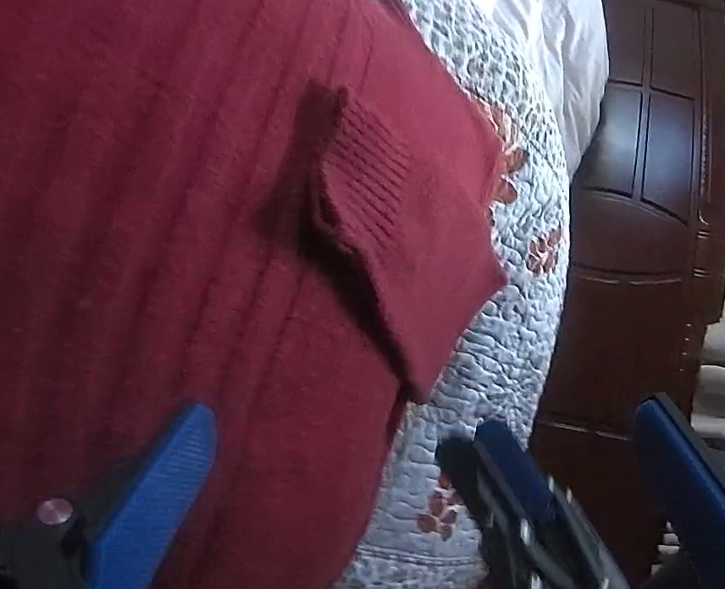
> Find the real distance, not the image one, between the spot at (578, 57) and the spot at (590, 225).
40.1 cm.
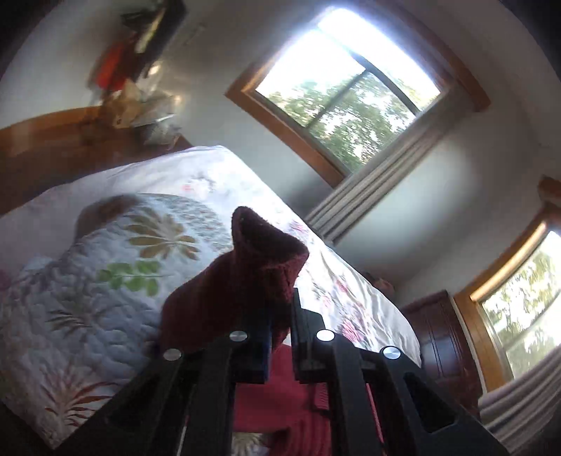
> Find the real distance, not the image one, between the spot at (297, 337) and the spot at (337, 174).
235.2 cm.
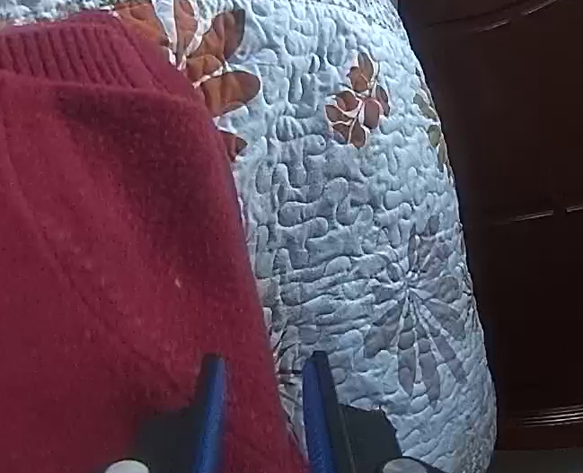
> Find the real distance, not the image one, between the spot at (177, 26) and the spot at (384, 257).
27.6 cm.
